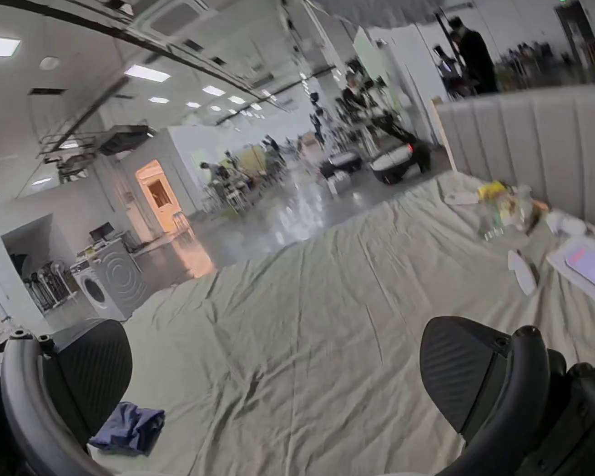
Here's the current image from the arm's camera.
Please tell me whether point <370, 204> or point <253, 63> is farther from the camera.
A: point <253, 63> B: point <370, 204>
Answer: A: point <253, 63>
Is point <414, 157> less than 3.4 m from the camera?
A: Yes B: No
Answer: A: Yes
How far is point <205, 39> from me, looking through this camera?
A: 45.10 m B: 5.70 m C: 22.64 m D: 11.36 m
Answer: B: 5.70 m
Point <294, 333> is how far from the camera?
A: 0.71 m B: 1.22 m
Answer: A: 0.71 m
Which is further into the scene, point <253, 214> or point <137, 104>?
A: point <253, 214> B: point <137, 104>
Answer: B: point <137, 104>
Determine the distance from point <205, 39> to point <253, 63>.
A: 3.30 m B: 1.72 m C: 6.32 m
Answer: B: 1.72 m
